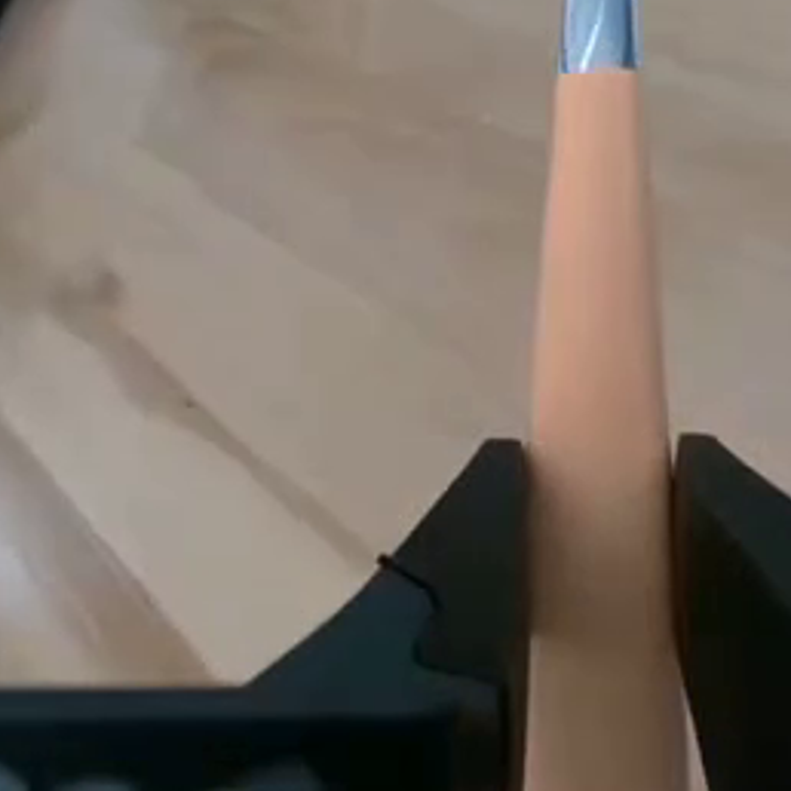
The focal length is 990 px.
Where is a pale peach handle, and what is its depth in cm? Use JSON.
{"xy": [602, 718], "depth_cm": 9.5}
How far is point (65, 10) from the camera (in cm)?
34.8
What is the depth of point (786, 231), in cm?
17.3
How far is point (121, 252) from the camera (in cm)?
28.9
